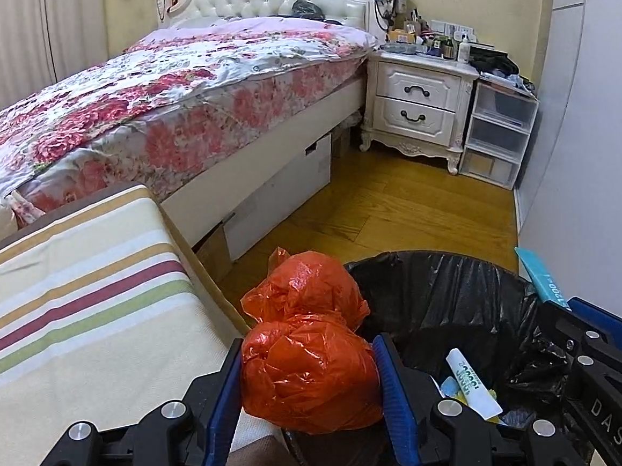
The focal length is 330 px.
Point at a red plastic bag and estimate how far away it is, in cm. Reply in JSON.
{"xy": [307, 375], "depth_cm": 9.7}
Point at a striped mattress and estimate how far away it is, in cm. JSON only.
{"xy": [93, 317], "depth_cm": 16.3}
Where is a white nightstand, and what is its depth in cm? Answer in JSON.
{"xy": [418, 96], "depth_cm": 136.3}
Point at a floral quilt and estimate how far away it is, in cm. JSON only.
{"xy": [152, 116], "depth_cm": 54.4}
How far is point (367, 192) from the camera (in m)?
1.402
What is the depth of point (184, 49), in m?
1.232
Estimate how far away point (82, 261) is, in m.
0.197
